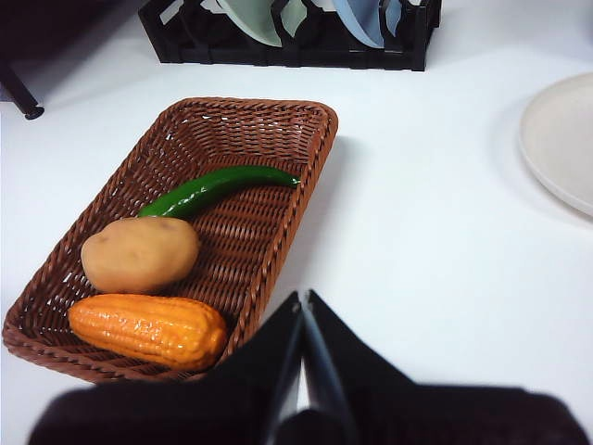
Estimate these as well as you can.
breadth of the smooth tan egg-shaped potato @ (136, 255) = 6.2 centimeters
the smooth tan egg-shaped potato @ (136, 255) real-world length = 9.0 centimeters
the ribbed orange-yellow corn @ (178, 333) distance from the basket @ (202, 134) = 25.4 centimeters
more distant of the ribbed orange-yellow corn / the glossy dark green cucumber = The glossy dark green cucumber
